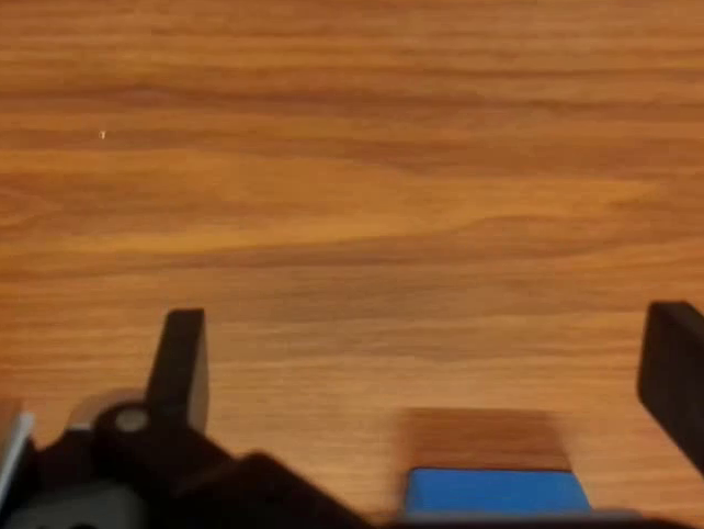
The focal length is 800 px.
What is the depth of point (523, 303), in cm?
26.5
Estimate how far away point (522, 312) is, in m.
0.266
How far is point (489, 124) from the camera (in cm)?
23.9
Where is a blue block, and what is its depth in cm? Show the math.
Location: (495, 491)
Edge pixels: (406, 492), (586, 495)
Span in the image = sqrt((586 - 406)^2 + (495 - 492)^2) = 180 px
Actual span: about 6.3 cm
Depth = focal length * actual span / span in the image = 800 * 6.3 / 180 = 28.0 cm
